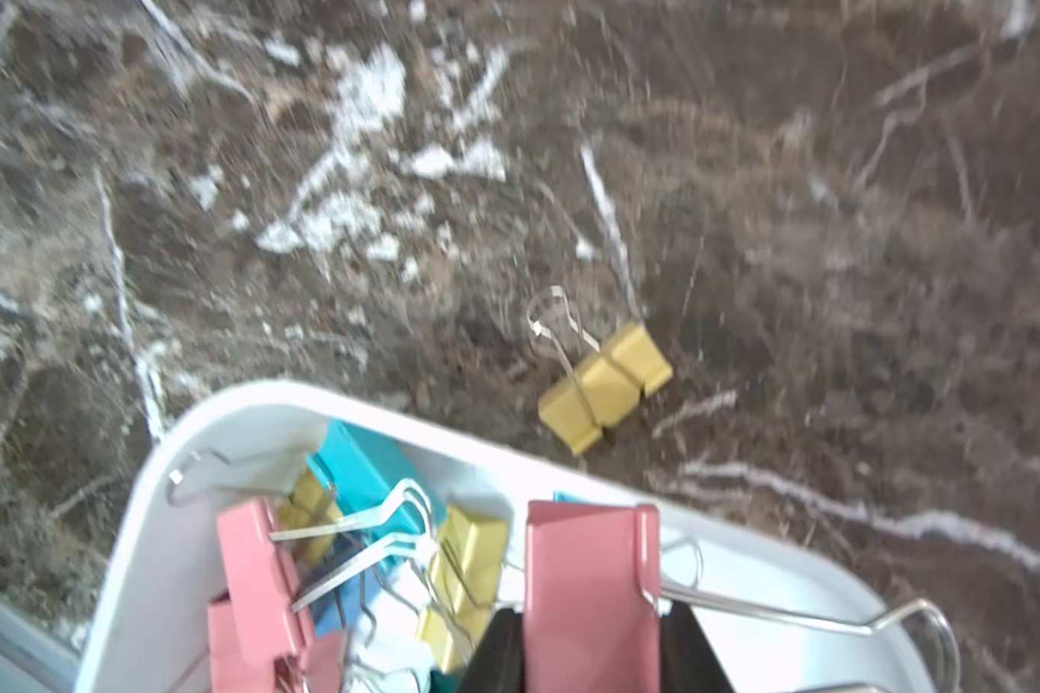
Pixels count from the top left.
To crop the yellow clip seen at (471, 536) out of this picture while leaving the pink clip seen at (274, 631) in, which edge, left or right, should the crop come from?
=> right
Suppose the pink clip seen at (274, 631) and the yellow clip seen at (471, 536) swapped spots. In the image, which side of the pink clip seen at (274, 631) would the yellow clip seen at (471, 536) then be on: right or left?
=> left
